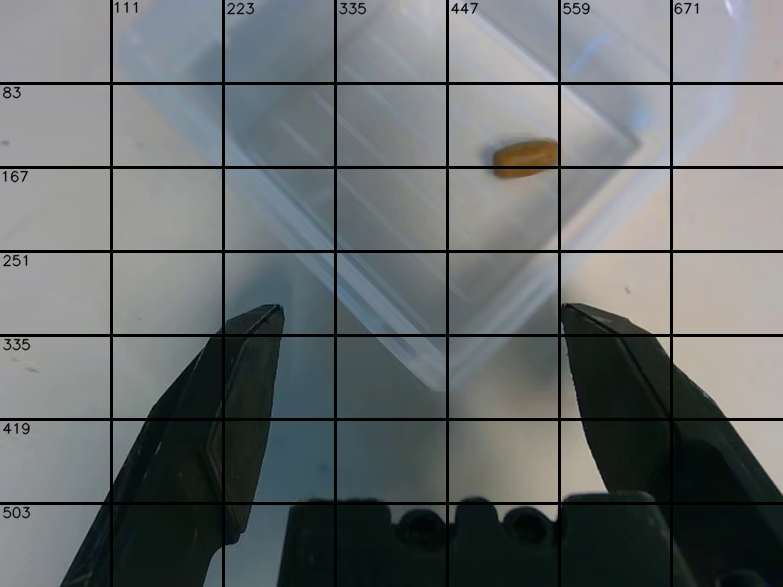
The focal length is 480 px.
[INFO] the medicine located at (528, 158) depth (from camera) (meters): 0.142
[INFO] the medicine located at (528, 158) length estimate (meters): 0.022
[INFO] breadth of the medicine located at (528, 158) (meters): 0.011
